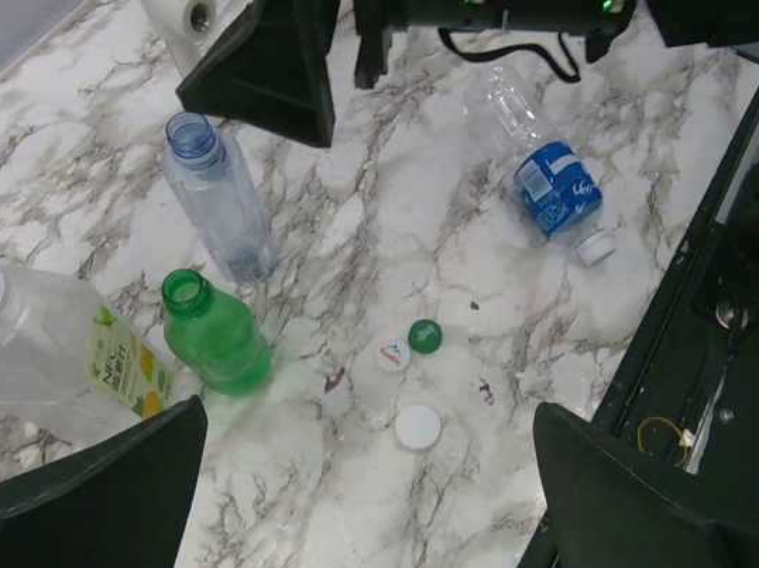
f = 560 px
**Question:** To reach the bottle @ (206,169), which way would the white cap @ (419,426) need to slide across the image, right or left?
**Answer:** left

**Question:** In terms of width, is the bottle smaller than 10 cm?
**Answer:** yes

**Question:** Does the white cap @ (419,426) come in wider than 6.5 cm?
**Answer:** no

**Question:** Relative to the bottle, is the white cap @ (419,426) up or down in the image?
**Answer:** down

